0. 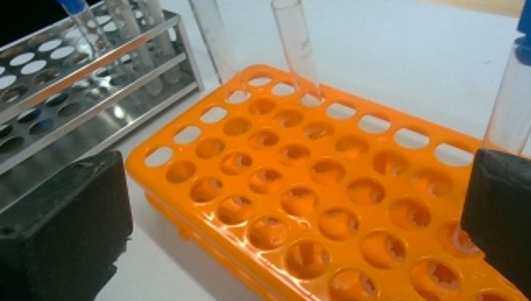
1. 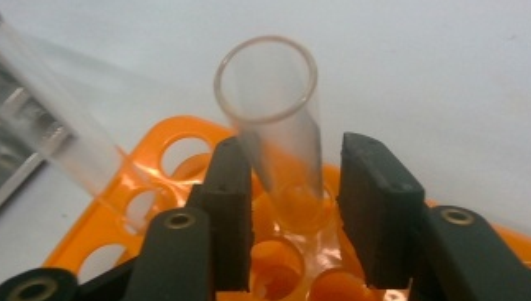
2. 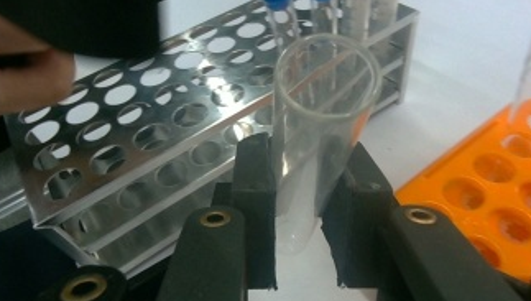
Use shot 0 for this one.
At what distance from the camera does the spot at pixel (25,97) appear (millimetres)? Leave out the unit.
240
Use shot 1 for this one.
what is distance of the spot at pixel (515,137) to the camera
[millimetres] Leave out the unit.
171
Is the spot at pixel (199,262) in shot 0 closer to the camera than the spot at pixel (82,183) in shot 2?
No.
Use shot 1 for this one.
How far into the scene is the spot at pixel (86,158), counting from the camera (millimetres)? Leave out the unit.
191
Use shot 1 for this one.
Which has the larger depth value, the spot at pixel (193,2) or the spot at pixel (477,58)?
spot at pixel (193,2)
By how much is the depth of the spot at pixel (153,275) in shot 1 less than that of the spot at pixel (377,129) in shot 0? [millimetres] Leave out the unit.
155
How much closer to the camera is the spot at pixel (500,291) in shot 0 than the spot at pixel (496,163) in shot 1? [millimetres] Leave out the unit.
38
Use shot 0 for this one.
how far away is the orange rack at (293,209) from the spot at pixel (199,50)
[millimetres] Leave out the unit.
282
